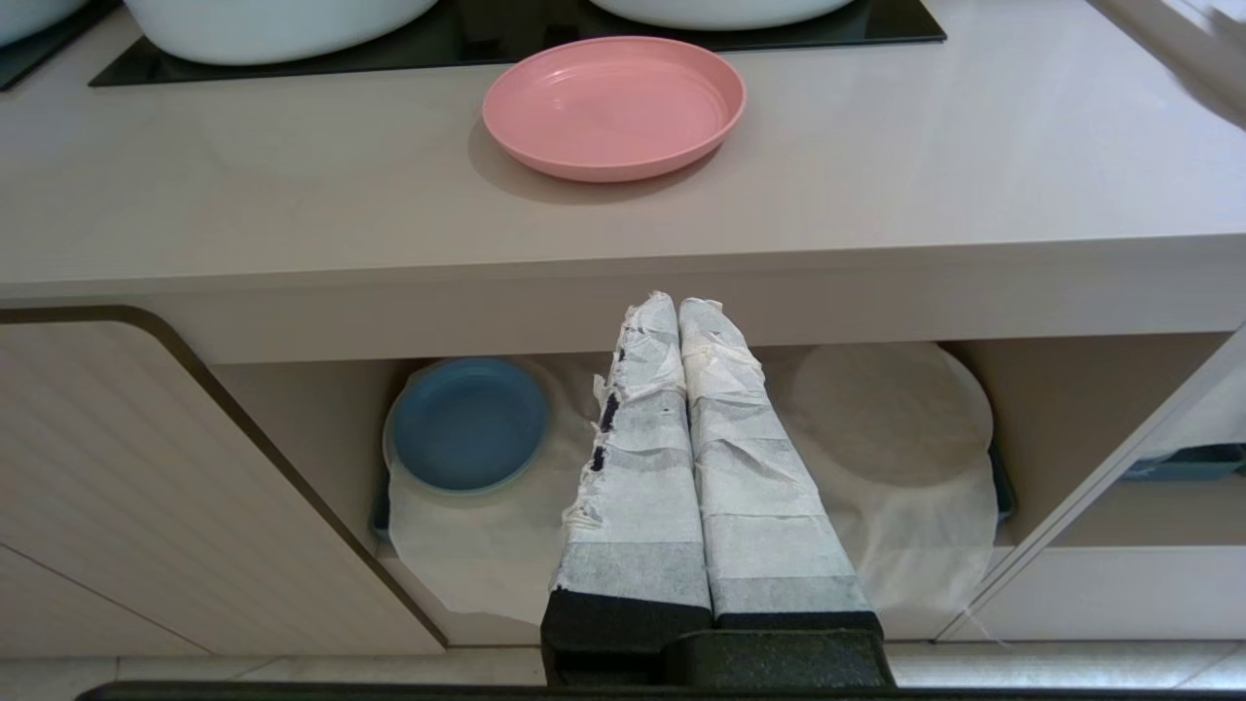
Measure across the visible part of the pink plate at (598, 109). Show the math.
Real size ~ 19.6 cm
Edge pixels: (484, 109), (742, 109)
Size in pixels = 742 - 484 = 258 px
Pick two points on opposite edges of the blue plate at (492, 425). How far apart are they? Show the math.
Real size ~ 19.9 cm
Edge pixels: (394, 425), (547, 425)
Size in pixels = 547 - 394 = 153 px
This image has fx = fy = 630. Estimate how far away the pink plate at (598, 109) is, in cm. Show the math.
Depth = focal length * real size / size in pixels = 630 * 19.6 / 258 = 47.9 cm
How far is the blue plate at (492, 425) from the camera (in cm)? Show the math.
Depth = focal length * real size / size in pixels = 630 * 19.9 / 153 = 81.9 cm
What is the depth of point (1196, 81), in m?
0.49
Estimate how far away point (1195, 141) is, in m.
0.45
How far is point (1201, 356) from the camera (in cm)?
49.8
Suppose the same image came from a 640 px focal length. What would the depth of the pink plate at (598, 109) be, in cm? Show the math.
Depth = focal length * real size / size in pixels = 640 * 19.6 / 258 = 48.6 cm
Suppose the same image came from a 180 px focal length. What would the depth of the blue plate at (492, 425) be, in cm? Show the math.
Depth = focal length * real size / size in pixels = 180 * 19.9 / 153 = 23.4 cm
